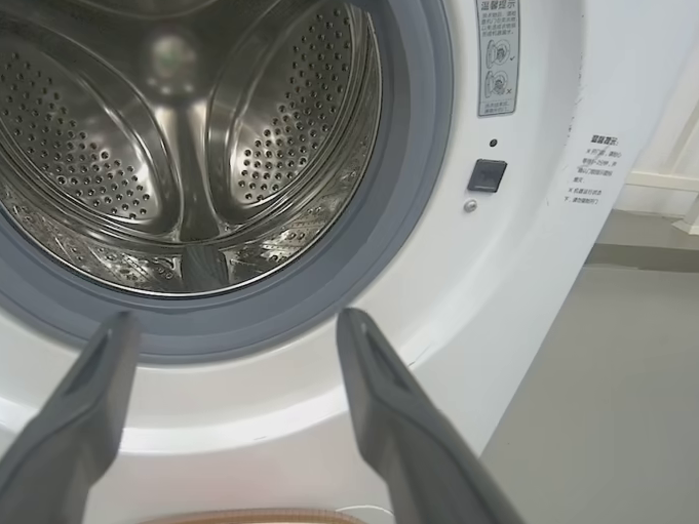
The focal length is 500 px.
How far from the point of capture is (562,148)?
0.348 meters

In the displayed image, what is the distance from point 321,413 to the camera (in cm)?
42.7

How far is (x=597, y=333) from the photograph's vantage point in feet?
4.613

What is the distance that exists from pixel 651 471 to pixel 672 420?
222 millimetres

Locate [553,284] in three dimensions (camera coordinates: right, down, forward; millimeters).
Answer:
(143, 17, 399)

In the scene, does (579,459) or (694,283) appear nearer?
(579,459)

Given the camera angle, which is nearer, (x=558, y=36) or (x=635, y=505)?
(x=558, y=36)

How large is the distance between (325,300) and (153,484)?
235mm

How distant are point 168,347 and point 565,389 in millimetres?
983

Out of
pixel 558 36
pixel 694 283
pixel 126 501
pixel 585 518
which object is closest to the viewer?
pixel 558 36

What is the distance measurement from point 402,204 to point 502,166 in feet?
0.220

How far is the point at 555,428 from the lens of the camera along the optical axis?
1020 millimetres

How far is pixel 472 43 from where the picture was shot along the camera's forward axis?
315 millimetres

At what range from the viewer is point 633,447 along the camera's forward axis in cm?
105.5

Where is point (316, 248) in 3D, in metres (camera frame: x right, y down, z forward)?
(-0.027, -0.010, 0.404)

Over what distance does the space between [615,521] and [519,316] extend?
64.7 cm

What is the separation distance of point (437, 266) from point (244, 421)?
8.04 inches

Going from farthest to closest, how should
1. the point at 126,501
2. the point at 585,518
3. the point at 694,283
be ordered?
1. the point at 694,283
2. the point at 585,518
3. the point at 126,501

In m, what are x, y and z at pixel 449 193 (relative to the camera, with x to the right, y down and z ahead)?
(0.065, -0.046, 0.363)

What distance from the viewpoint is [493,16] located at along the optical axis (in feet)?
1.004

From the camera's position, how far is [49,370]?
0.342 m

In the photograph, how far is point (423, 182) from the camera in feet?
1.156

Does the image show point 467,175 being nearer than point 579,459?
Yes
